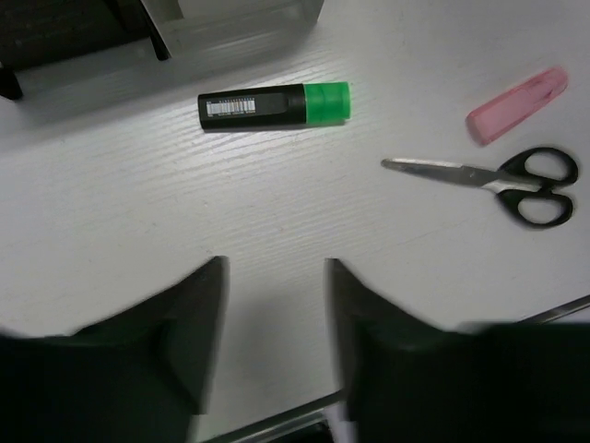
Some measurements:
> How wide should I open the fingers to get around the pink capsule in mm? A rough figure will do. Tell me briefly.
Edge to edge, the pink capsule spans 26 millimeters.
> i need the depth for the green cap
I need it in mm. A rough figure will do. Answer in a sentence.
The camera's distance to the green cap comes out to 248 millimeters.
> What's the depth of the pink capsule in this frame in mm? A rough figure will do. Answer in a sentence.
The photo places the pink capsule at a depth of 270 millimeters.
